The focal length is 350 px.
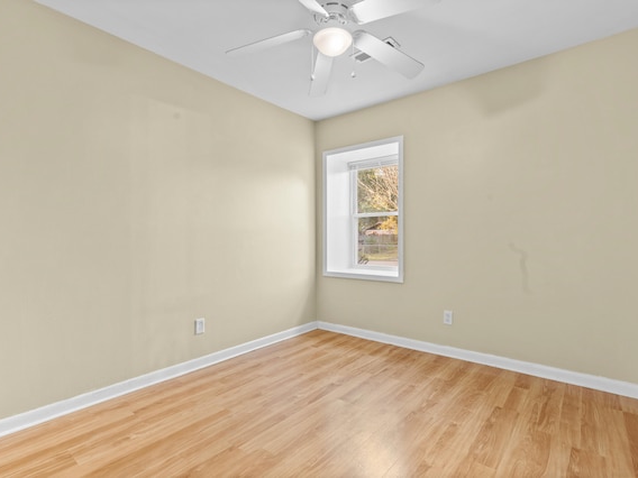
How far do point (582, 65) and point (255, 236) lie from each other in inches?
120

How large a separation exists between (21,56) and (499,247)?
3.61m

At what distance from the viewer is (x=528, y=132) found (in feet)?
9.06

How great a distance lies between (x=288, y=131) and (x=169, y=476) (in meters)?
3.25

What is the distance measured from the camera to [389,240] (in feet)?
13.3

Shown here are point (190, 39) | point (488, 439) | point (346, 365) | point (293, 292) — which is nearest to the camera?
point (488, 439)

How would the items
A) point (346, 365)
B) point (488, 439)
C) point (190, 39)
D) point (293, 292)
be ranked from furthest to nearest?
point (293, 292) > point (346, 365) > point (190, 39) > point (488, 439)

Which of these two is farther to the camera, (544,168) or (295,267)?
(295,267)

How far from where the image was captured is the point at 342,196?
173 inches

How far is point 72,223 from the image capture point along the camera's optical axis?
2.29 meters

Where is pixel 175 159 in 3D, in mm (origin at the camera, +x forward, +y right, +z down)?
(2860, -1175, -651)

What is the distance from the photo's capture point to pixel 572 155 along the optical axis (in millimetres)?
2566

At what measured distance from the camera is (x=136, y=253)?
2614 mm

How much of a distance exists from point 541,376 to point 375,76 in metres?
2.83

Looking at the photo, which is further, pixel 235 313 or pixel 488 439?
pixel 235 313

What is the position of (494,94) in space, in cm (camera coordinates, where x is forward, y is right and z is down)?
(293, 151, -124)

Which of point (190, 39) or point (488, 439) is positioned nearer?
point (488, 439)

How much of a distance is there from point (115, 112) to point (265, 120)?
1.47m

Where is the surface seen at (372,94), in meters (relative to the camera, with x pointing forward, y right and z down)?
(3.41, 0.53, -1.43)

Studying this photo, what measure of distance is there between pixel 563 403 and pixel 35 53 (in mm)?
4049

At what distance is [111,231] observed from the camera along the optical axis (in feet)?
8.14

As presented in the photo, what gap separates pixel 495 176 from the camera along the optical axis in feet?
9.65

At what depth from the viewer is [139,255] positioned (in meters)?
2.63
